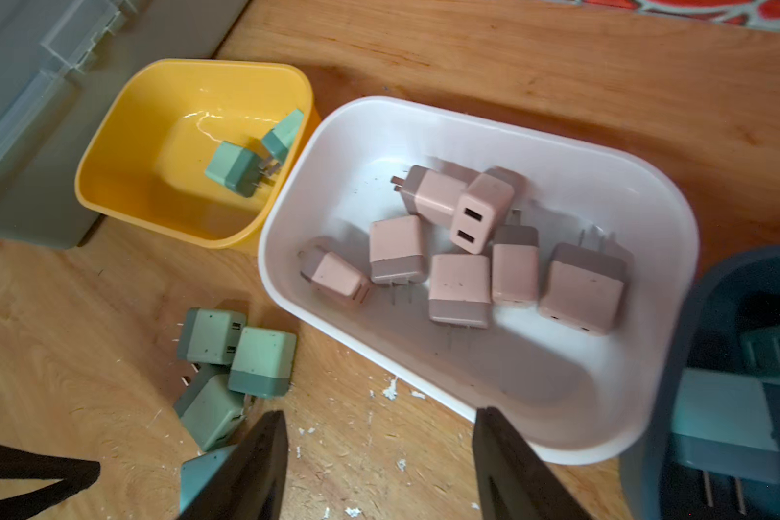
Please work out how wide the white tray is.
Roughly 16.0 cm
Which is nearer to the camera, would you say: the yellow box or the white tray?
The white tray
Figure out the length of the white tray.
Roughly 24.4 cm
